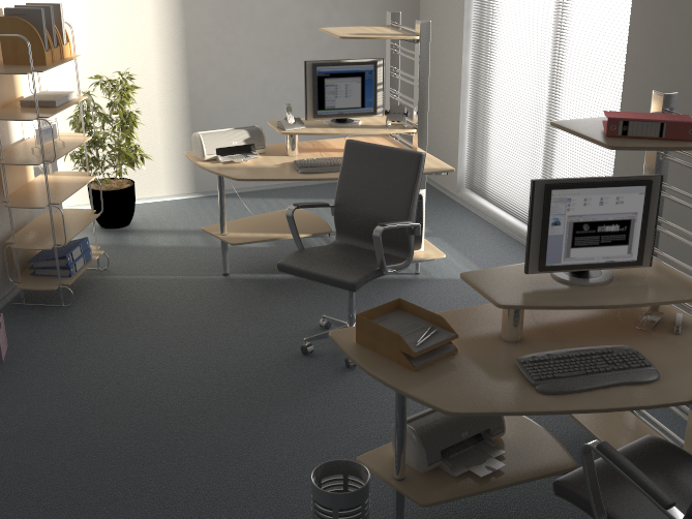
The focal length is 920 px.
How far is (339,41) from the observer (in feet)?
24.4

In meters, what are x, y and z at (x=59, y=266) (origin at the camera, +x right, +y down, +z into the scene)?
(-1.70, 0.04, 5.55)

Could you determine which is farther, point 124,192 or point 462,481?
point 124,192

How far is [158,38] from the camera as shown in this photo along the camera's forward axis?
6.95 metres

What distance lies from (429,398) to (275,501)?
1.03 m

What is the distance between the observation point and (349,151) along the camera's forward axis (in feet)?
16.3

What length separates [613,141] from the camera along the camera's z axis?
324 centimetres

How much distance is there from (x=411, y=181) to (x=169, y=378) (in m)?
1.59

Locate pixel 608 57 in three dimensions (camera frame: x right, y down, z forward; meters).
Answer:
(1.56, -1.20, 5.37)

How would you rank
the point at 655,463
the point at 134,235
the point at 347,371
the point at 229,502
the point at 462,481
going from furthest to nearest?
the point at 134,235, the point at 347,371, the point at 229,502, the point at 462,481, the point at 655,463

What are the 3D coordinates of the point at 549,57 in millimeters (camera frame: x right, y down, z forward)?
(1338, -1327, 5963)

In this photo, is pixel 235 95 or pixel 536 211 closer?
pixel 536 211

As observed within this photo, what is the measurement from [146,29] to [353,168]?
276 cm

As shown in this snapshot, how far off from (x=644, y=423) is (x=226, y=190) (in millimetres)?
4414

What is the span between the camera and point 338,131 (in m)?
5.79

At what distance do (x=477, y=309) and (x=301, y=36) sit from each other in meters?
4.23

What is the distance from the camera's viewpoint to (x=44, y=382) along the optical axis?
15.3 feet

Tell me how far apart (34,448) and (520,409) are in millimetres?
2273

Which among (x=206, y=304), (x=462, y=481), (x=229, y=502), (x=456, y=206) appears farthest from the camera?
(x=456, y=206)

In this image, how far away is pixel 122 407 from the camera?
174 inches

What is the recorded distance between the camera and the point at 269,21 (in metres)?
7.19

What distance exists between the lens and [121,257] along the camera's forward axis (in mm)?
6217

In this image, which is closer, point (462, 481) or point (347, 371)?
point (462, 481)
